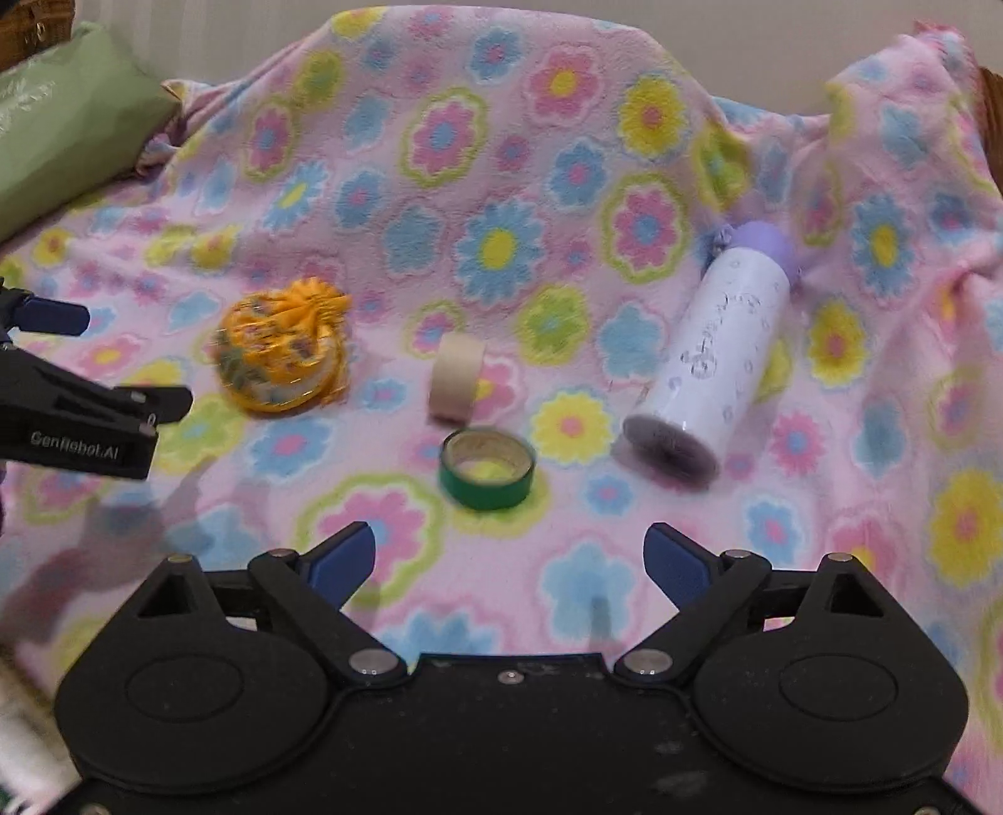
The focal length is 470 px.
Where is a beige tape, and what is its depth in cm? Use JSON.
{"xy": [456, 377], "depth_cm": 24.0}
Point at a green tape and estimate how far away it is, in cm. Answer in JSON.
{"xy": [488, 467], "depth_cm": 23.1}
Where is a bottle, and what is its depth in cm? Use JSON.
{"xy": [715, 358], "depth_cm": 22.9}
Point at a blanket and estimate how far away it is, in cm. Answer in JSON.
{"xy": [502, 157], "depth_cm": 28.4}
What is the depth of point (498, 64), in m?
0.267
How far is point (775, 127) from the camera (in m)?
0.267
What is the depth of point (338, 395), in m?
0.267
